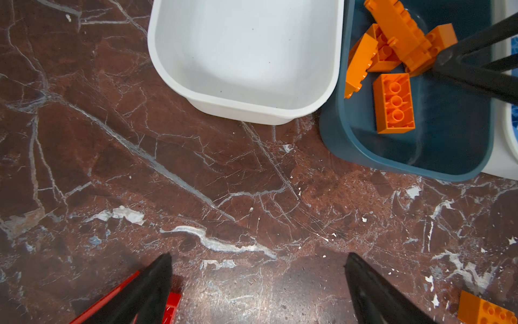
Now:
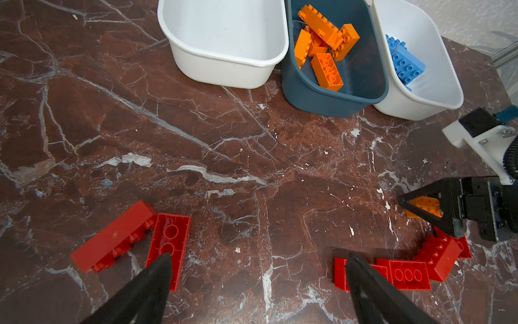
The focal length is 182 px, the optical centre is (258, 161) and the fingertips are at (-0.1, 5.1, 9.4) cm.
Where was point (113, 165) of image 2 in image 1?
[102, 220]
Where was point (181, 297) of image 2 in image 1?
out of view
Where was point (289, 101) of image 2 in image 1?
[325, 145]
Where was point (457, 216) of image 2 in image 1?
out of view
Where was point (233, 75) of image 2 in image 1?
[251, 117]
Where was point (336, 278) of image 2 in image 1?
out of view
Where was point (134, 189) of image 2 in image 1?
[123, 251]
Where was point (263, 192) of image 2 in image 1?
[271, 267]
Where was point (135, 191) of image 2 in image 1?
[124, 254]
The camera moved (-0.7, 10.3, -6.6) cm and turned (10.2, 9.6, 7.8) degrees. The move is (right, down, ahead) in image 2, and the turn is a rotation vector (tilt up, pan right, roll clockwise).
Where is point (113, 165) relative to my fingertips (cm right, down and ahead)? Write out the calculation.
Same point in image 1: (102, 220)
Lens distortion: small
Corrected for the turn = (102, 220) rotated by (-10.2, -9.6, -7.8) degrees = (34, 305)
Shift in y = 305 - 165 = 140 px
Pixels from centre = 305 - 161 = 144 px
Depth = (focal length × move down - pixels from centre × move ahead) / shift = (182 × 10.3 - 144 × (-6.6)) / 140 = (1874.6 - (-950.4)) / 140 = 2825 / 140 = 20.2 cm
Right of the camera = (x - centre x) × depth / focal length = (113 - 258) × 20.2 / 182 = -16.1 cm
Down from the camera = (y - centre y) × depth / focal length = (165 - 161) × 20.2 / 182 = 0.4 cm
Offset = (right, down, depth) - fingertips = (-16.1, 0.4, 20.2) - (-0.1, 5.1, 9.4) = (-16.0, -4.7, 10.8) cm
If I closed now, would that point be between the fingertips? no
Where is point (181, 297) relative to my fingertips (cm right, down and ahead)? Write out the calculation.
Same point in image 1: out of view, so can't triangulate
Depth ≈ 18.8 cm
Right of the camera ≈ -7.9 cm
Down from the camera ≈ 13.2 cm
Offset = (right, down, depth) - fingertips = (-7.9, 13.2, 18.8) - (-0.1, 5.1, 9.4) = (-7.8, 8.1, 9.4) cm
If I closed now, would that point be between the fingertips? no
